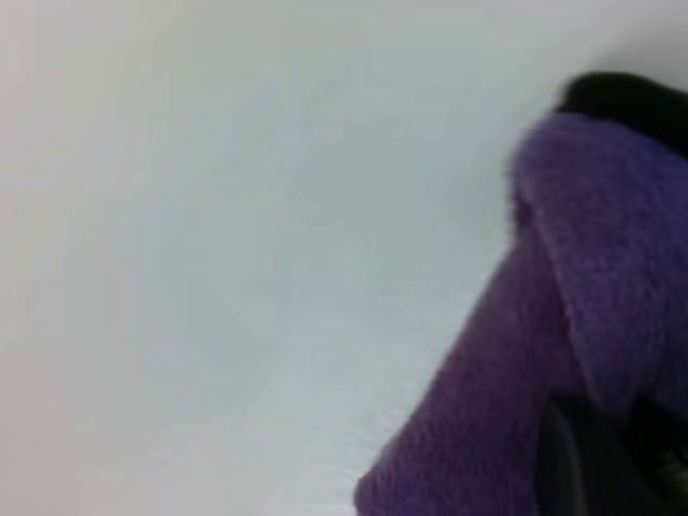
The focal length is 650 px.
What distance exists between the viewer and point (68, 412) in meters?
0.195

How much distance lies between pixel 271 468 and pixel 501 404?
3.00 inches

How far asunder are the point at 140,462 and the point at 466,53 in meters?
0.142

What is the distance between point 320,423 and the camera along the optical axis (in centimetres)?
17.2

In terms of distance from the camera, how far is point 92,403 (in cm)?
19.3

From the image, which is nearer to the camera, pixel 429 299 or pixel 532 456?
pixel 532 456

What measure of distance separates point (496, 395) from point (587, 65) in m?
0.078

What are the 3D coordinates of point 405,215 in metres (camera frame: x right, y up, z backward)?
(0.017, 0.012, -0.161)

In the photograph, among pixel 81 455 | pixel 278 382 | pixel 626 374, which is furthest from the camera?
pixel 81 455

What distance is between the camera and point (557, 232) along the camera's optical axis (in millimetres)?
127

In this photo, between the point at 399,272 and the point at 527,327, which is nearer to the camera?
the point at 527,327

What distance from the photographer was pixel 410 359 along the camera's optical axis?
163 mm

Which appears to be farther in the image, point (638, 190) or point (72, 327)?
point (72, 327)

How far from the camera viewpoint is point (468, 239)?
157 millimetres

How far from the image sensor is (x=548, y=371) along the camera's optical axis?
0.123 metres

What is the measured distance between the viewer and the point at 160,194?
183mm

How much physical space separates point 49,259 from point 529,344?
0.141 m

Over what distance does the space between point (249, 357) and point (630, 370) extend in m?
0.096

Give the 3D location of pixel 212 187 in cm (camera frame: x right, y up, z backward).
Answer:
(-3.4, 2.1, -17.7)

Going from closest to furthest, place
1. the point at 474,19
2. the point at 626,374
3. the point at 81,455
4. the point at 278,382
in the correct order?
the point at 626,374 < the point at 474,19 < the point at 278,382 < the point at 81,455

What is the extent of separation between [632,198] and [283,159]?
3.32 inches

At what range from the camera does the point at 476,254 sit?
15.7 centimetres

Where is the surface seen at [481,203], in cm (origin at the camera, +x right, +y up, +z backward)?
(3.4, 1.4, -15.6)
